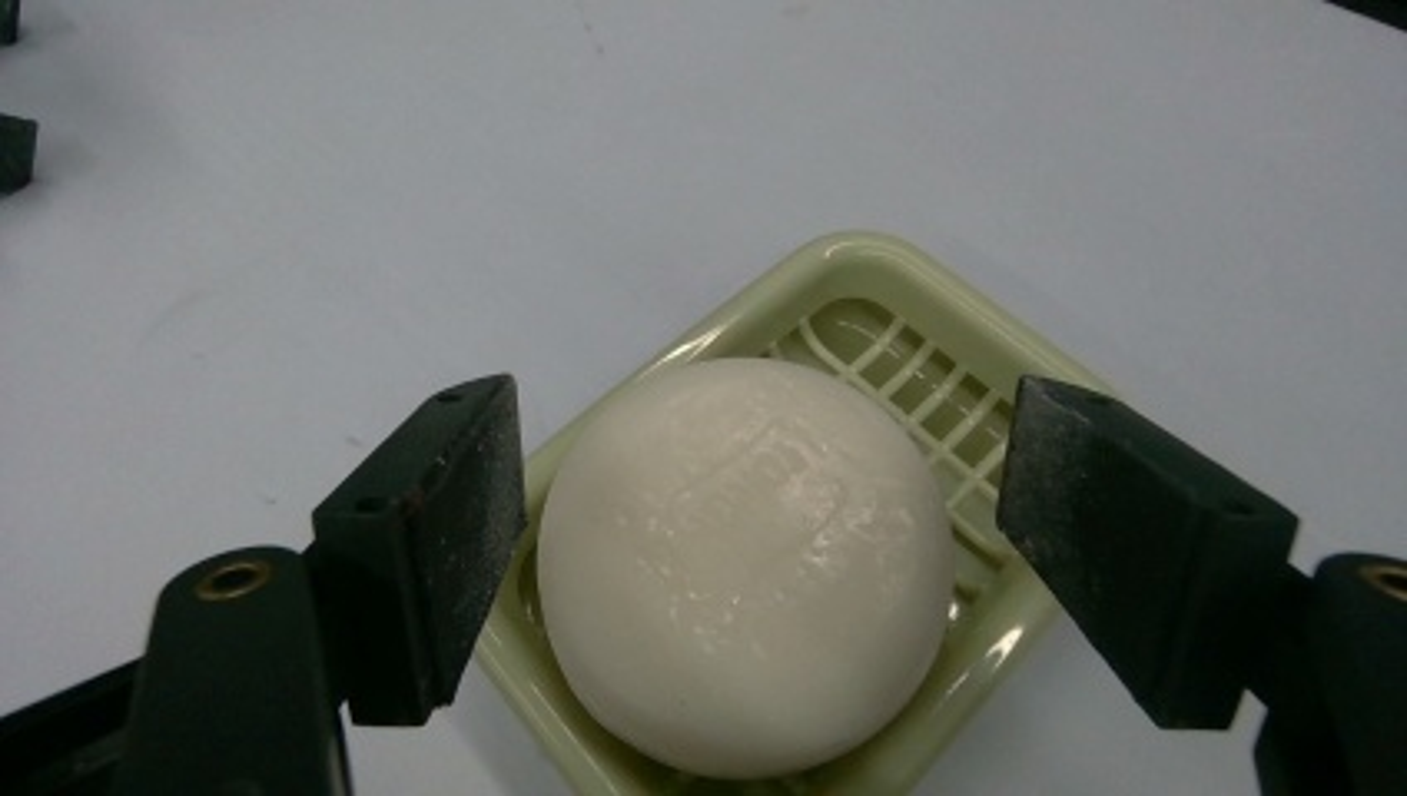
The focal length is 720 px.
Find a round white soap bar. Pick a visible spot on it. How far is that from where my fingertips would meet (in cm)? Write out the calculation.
Where the fingertips would meet: at (759, 439), depth ≈ 11.2 cm
Round white soap bar: at (744, 542), depth ≈ 10.8 cm
Ahead = object depth - fingertip depth = 10.8 - 11.2 = -0.4 cm
Right of the fingertips ≈ -0.2 cm
Down from the fingertips ≈ 1.5 cm
Straight-line distance = sqrt(ahead^2 + right^2 + down^2) = sqrt((-0.4)^2 + (-0.2)^2 + 1.5^2) = 1.6 cm
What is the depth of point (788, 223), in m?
0.207
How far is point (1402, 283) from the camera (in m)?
0.193
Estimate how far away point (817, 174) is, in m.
0.216
